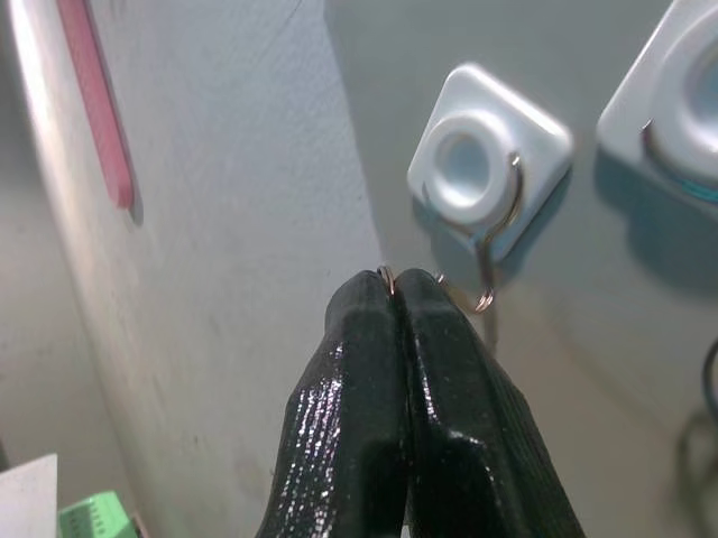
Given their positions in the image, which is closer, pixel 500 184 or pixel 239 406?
pixel 500 184

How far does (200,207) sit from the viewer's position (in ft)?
1.090

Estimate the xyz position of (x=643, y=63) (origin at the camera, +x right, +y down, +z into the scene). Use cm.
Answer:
(5.1, -3.6, 8.2)

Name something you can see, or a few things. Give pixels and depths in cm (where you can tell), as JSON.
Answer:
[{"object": "thin key ring", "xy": [386, 276]}, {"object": "hook", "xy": [498, 241], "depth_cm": 11.6}]

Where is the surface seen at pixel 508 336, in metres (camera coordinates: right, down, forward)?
(0.040, 0.019, 0.121)

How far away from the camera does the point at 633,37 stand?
8.2 centimetres

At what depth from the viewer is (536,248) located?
0.110m

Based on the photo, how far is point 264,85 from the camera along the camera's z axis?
0.684 feet

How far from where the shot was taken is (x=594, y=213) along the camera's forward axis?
9.7cm

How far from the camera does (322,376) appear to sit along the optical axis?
6.5 centimetres

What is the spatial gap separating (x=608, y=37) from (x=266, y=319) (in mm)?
228

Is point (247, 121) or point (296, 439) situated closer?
point (296, 439)

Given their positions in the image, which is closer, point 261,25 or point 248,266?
point 261,25

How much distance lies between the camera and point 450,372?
0.212 ft

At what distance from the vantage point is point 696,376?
8.8 cm

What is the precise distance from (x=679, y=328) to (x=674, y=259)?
1.4cm

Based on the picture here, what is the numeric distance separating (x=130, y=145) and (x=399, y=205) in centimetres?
42.6

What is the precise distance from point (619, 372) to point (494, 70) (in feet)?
0.247
